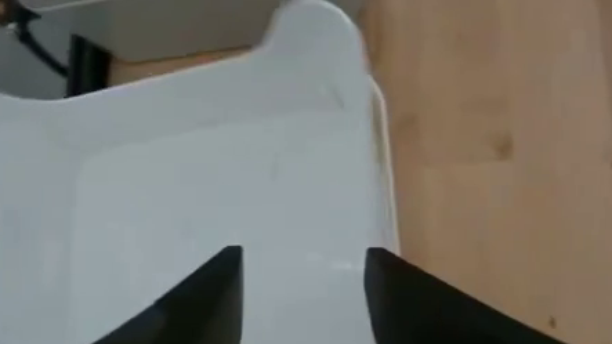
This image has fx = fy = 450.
gripper to the white basket @ (x=217, y=155): go left or go right?
Pretty sure it's left.
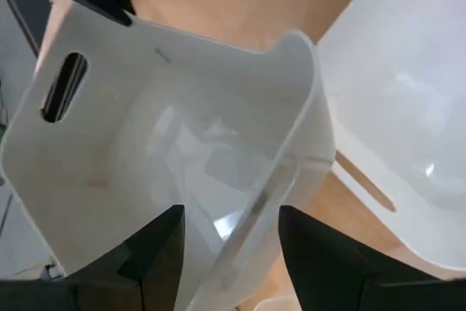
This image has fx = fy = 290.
gripper to the white basket @ (x=408, y=51): go left or go right?
Pretty sure it's right.
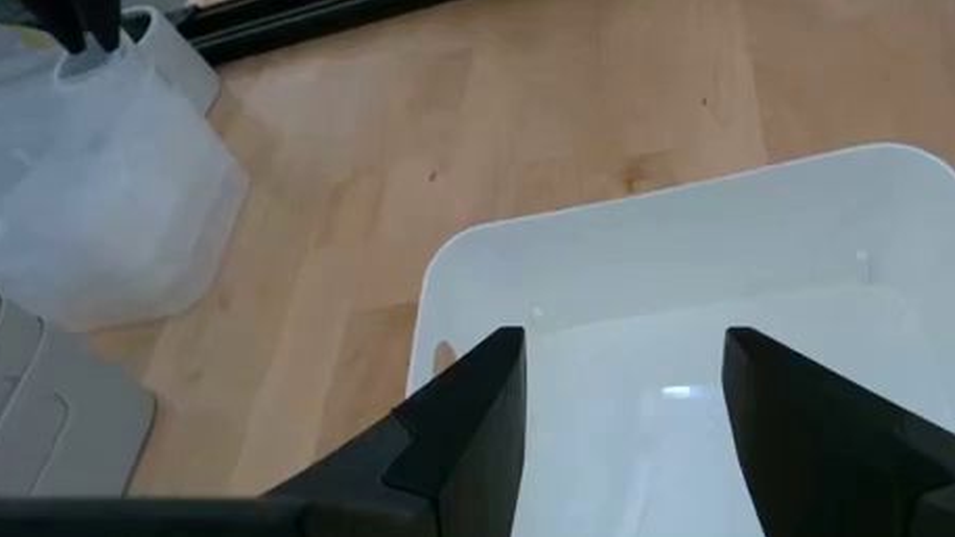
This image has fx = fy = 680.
gripper to the white basket @ (x=809, y=249): go left or go right?
Pretty sure it's right.
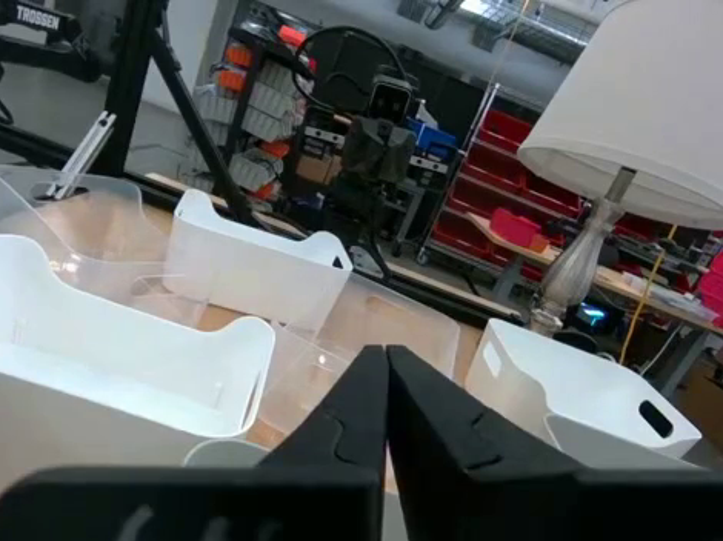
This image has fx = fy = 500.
gripper to the white basket @ (x=40, y=385): go left or go right?
Pretty sure it's left.
